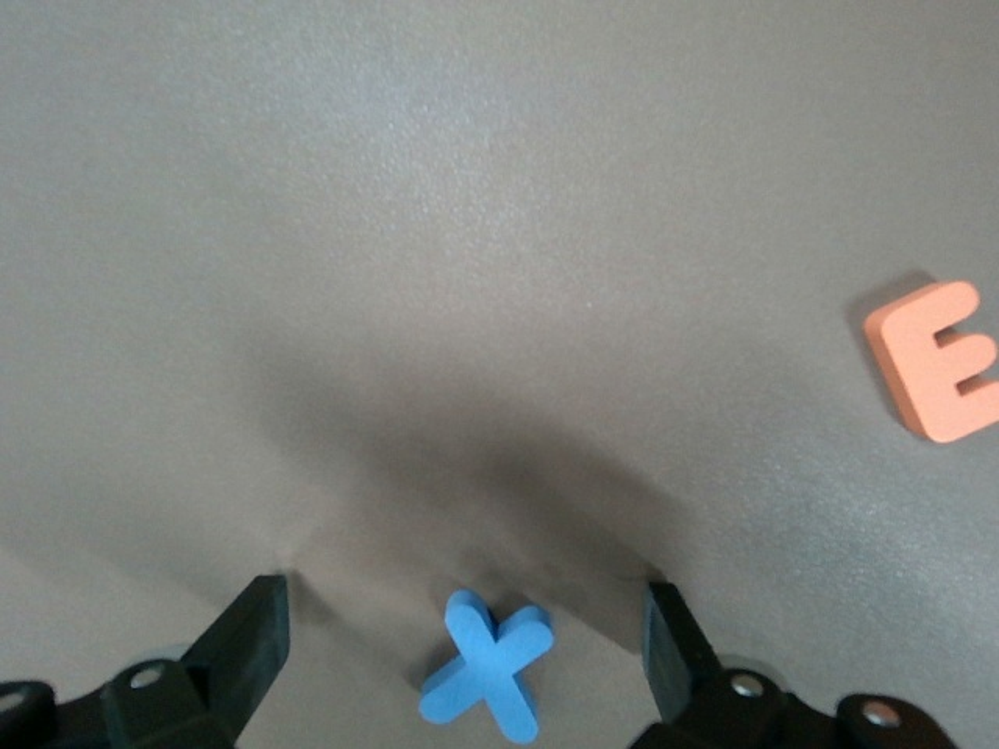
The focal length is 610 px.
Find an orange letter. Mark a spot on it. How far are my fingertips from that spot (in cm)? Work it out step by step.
Where the fingertips would meet: pixel (466, 609), depth ≈ 16.4 cm
Orange letter: pixel (931, 365), depth ≈ 12.7 cm
Ahead = object depth - fingertip depth = 12.7 - 16.4 = -3.7 cm
Right of the fingertips ≈ 10.1 cm
Down from the fingertips ≈ -6.5 cm
Straight-line distance = sqrt(ahead^2 + right^2 + down^2) = sqrt((-3.7)^2 + 10.1^2 + (-6.5)^2) = 12.6 cm
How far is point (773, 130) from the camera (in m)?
0.130
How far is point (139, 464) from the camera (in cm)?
14.7
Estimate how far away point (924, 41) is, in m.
0.127
